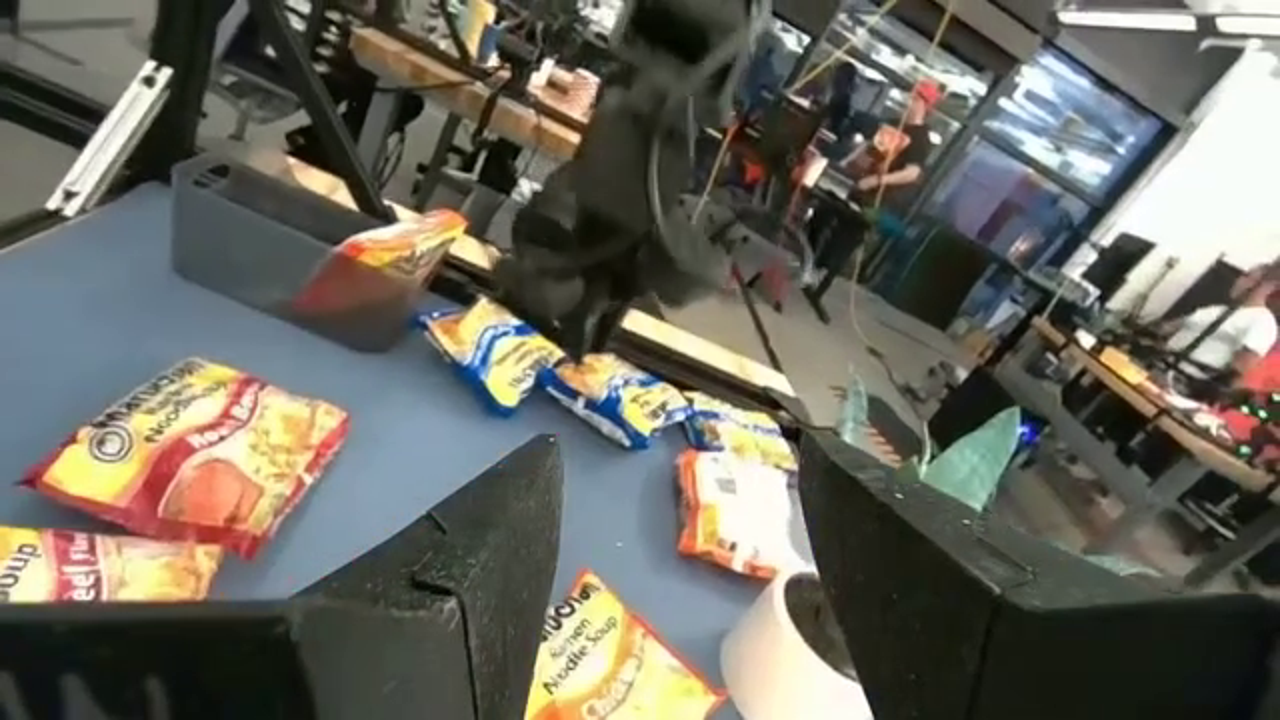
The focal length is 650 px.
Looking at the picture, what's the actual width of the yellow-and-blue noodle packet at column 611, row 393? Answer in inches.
About 4.5 in, judging by the image.

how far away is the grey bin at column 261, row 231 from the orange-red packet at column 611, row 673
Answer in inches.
Roughly 15.8 in in a straight line.

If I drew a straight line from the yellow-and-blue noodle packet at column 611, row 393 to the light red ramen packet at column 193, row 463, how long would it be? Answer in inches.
Estimated: 13.6 in.

